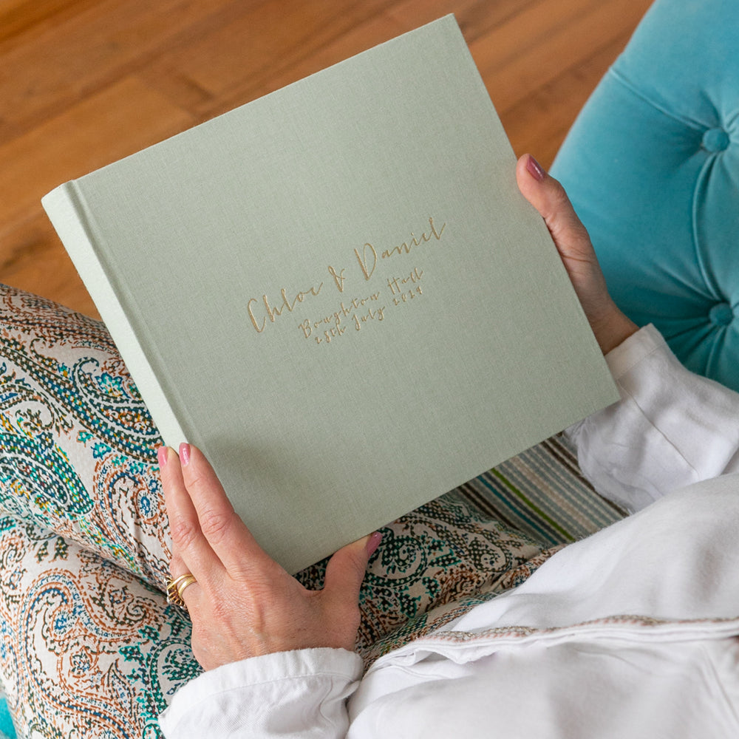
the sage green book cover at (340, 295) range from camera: 67.9 cm
